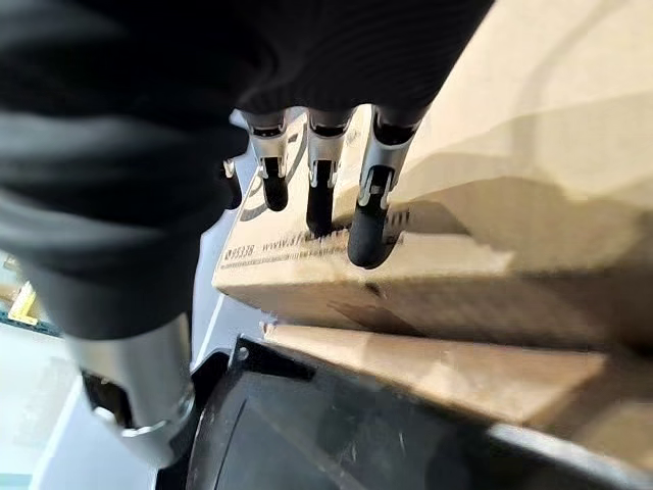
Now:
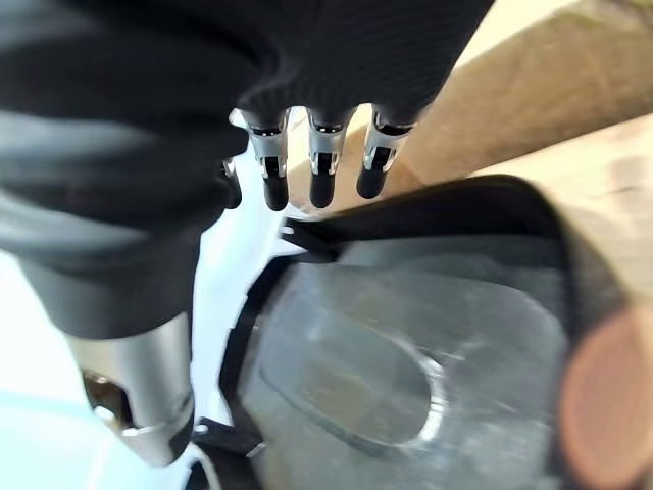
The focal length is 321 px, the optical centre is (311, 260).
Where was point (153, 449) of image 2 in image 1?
on the gripper
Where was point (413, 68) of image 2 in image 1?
on the gripper
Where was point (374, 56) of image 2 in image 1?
on the gripper
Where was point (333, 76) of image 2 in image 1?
on the gripper
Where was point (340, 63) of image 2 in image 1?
on the gripper
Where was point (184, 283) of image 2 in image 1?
on the gripper
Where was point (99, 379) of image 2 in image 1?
on the gripper
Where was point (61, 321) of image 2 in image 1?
on the gripper
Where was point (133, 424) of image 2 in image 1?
on the gripper
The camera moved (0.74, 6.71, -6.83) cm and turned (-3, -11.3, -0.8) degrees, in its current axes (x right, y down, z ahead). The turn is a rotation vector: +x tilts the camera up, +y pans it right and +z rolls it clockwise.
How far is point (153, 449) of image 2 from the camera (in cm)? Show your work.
Match in image 1: it moves with the camera, so can't triangulate
Depth by eye ≈ 7.7 cm
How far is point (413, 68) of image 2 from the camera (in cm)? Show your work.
Match in image 1: it moves with the camera, so can't triangulate
Depth by eye ≈ 6.7 cm
